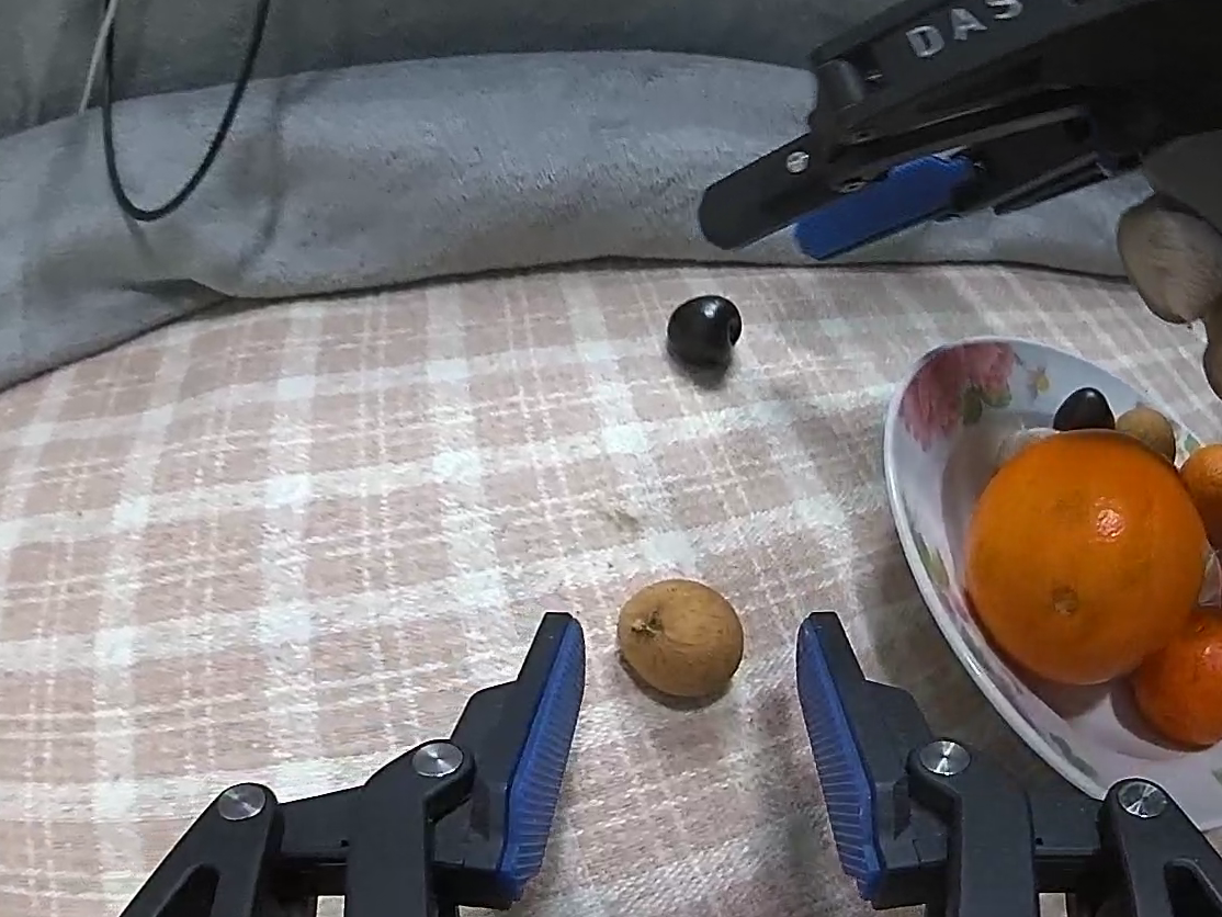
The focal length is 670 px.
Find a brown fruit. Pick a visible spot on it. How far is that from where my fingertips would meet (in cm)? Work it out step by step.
Where the fingertips would meet: pixel (688, 629), depth ≈ 13.1 cm
Brown fruit: pixel (680, 636), depth ≈ 13.5 cm
Ahead = object depth − fingertip depth = 13.5 − 13.1 = 0.4 cm
Right of the fingertips ≈ -0.2 cm
Down from the fingertips ≈ 0.3 cm
Total distance = √(ahead² + right² + down²) = √(0.4² + (-0.2)² + 0.3²) = 0.5 cm
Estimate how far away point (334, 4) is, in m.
0.175
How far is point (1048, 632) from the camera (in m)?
0.128
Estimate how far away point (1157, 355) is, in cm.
33.6
